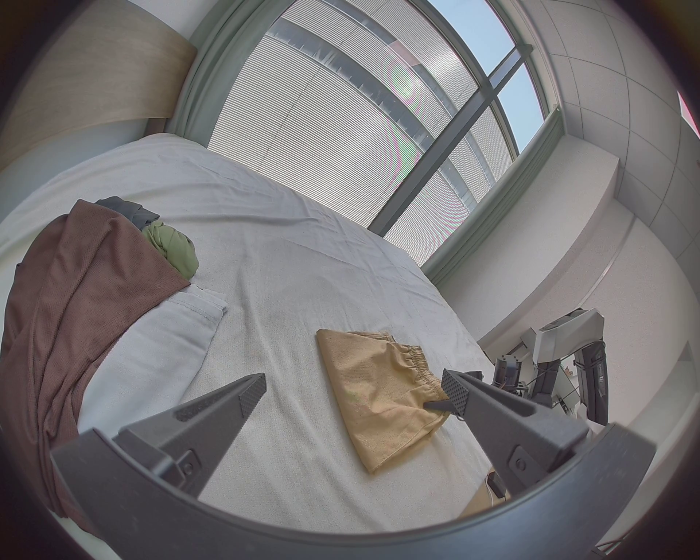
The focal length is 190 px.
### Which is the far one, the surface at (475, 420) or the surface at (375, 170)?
The surface at (375, 170), it's more distant.

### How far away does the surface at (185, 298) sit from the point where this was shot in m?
The surface at (185, 298) sits about 0.208 meters away.

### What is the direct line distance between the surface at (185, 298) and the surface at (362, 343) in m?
That's roughly 0.316 meters.

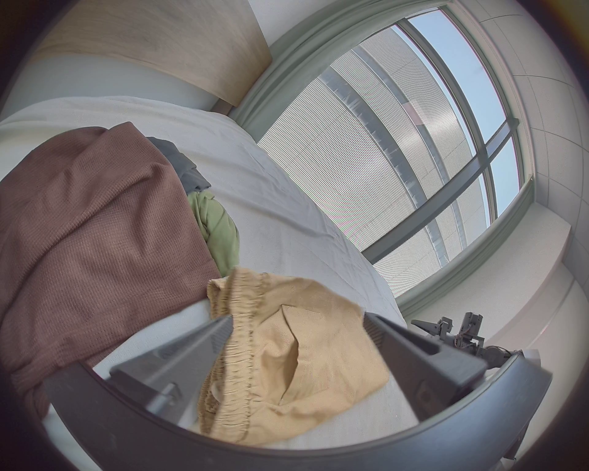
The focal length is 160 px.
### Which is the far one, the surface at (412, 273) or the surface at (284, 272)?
The surface at (412, 273), it's more distant.

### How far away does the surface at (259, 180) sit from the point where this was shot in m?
The surface at (259, 180) sits about 0.527 meters away.

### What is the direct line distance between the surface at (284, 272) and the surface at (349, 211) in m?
That's roughly 1.082 meters.

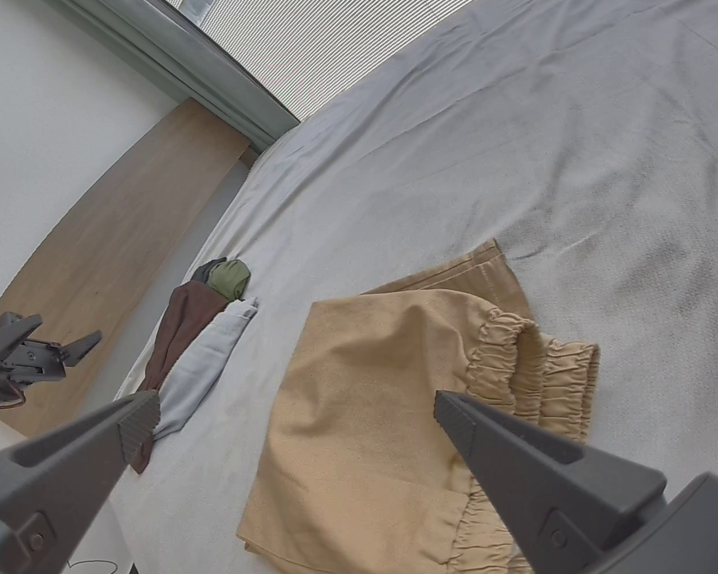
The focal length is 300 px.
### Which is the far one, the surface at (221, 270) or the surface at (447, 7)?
The surface at (447, 7), it's more distant.

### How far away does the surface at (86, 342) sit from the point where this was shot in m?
The surface at (86, 342) sits about 0.273 meters away.

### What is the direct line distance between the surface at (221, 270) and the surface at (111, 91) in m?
That's roughly 1.171 meters.

